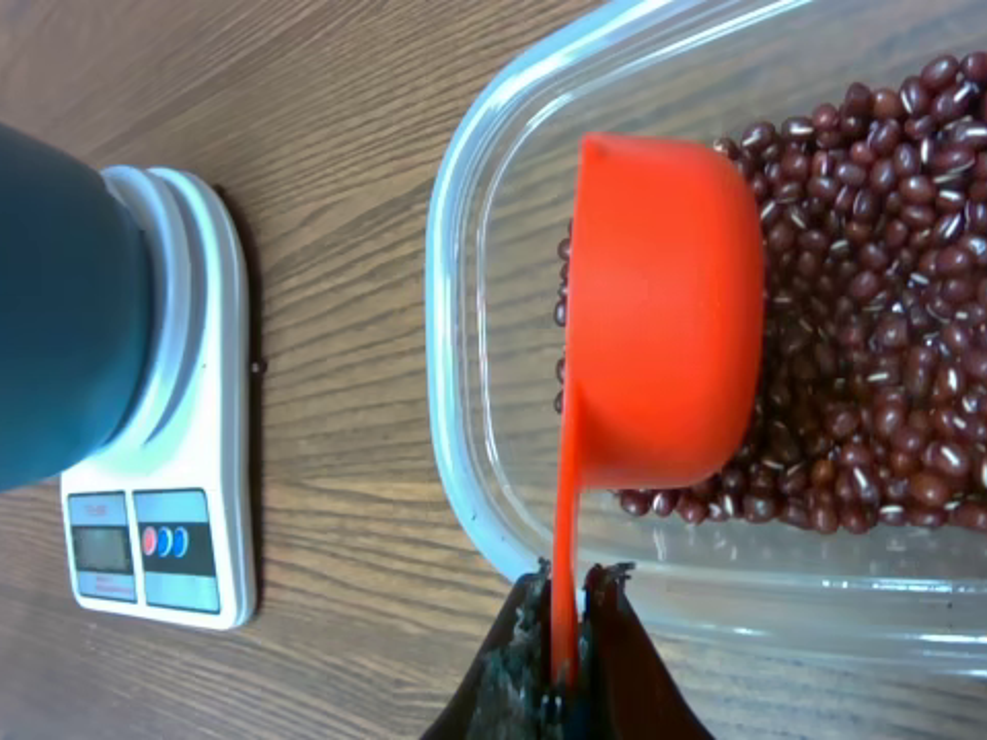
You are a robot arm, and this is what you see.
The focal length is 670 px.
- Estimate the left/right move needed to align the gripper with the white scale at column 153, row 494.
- Approximately 20.3 centimetres to the left.
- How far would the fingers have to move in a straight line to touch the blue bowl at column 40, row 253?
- The blue bowl is 25.2 centimetres away.
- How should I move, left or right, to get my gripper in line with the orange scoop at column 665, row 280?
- Right for the orange scoop.
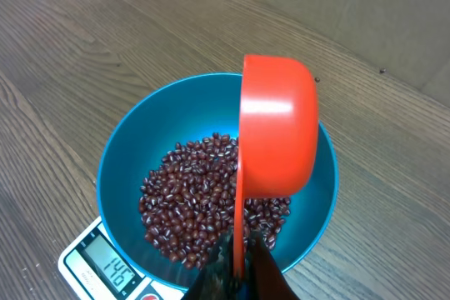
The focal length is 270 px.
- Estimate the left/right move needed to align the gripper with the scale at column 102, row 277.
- Approximately 12.5 centimetres to the left.
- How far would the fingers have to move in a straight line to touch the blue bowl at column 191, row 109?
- The blue bowl is 17.7 centimetres away.
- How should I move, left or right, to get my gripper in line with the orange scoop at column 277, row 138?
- Right for the orange scoop.
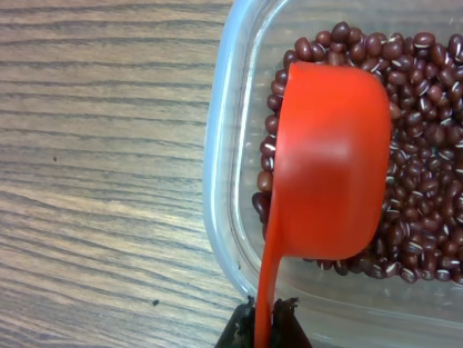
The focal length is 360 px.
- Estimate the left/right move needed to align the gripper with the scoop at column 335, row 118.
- Approximately 1.6 centimetres to the right.
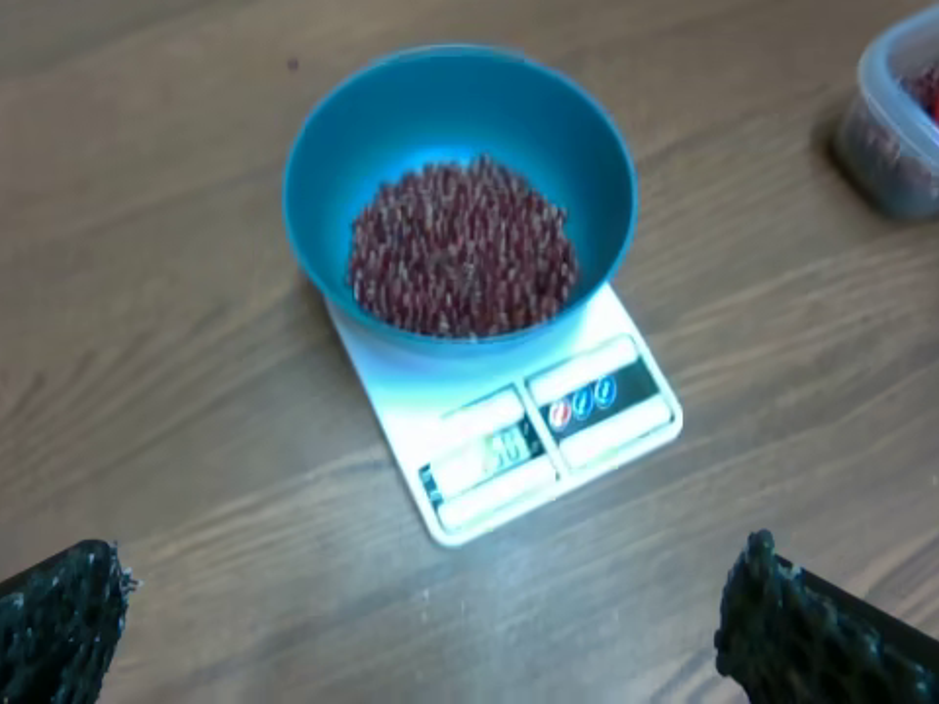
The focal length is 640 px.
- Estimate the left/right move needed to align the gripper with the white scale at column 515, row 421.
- Approximately 4.4 centimetres to the right.
